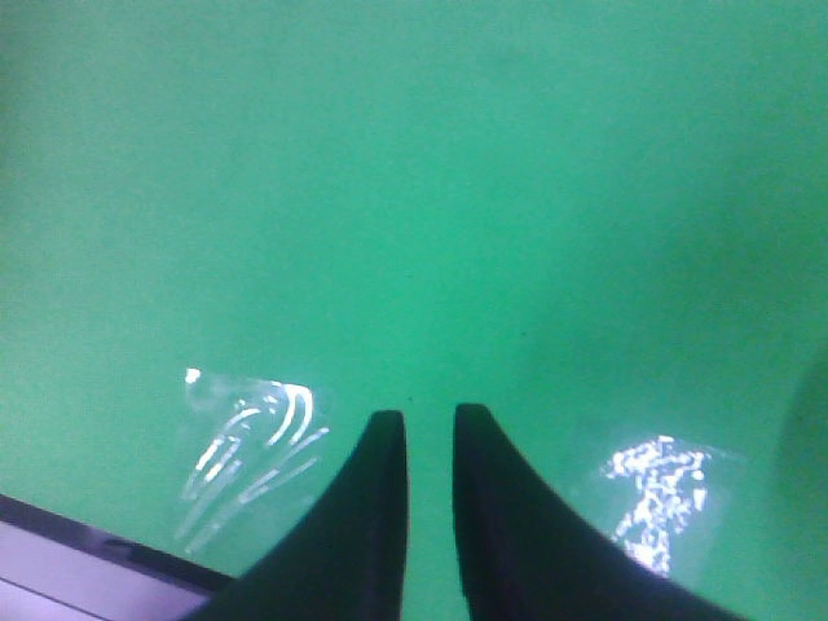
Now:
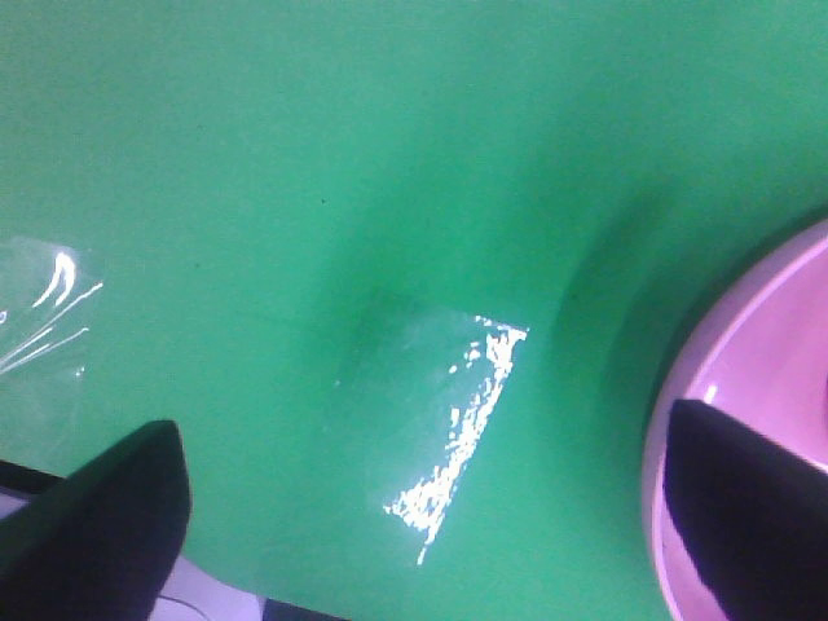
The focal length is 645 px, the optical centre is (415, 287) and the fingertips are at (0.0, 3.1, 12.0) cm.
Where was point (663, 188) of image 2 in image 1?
out of view
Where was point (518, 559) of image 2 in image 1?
out of view
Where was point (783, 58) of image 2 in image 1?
out of view
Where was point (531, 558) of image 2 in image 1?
out of view
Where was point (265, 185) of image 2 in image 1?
[468, 323]
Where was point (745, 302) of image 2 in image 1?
out of view
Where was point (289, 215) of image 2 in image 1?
[491, 349]
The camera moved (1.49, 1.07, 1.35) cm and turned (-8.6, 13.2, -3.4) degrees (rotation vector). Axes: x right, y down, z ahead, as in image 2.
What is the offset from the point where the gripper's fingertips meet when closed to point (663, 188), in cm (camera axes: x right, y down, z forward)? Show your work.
Match in image 1: out of view, so can't triangulate
Estimated depth ≈ 21.7 cm
Right of the camera = (x - centre x) × depth / focal length = (663 - 415) × 21.7 / 645 = 8.3 cm
Down from the camera = (y - centre y) × depth / focal length = (188 - 287) × 21.7 / 645 = -3.3 cm
From the fingertips = (right, down, depth) - fingertips = (8.3, -3.3, 21.7) - (0.0, 3.1, 12.0) = (8.3, -6.4, 9.7) cm
If I closed now, would that point be between the fingertips? no
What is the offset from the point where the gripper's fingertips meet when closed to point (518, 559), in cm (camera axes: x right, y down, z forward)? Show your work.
Match in image 1: out of view, so can't triangulate
Estimated depth ≈ 23.9 cm
Right of the camera = (x - centre x) × depth / focal length = (518 - 415) × 23.9 / 645 = 3.8 cm
Down from the camera = (y - centre y) × depth / focal length = (559 - 287) × 23.9 / 645 = 10.1 cm
From the fingertips = (right, down, depth) - fingertips = (3.8, 10.1, 23.9) - (0.0, 3.1, 12.0) = (3.8, 7.0, 11.9) cm
If I closed now, would that point be between the fingertips? no
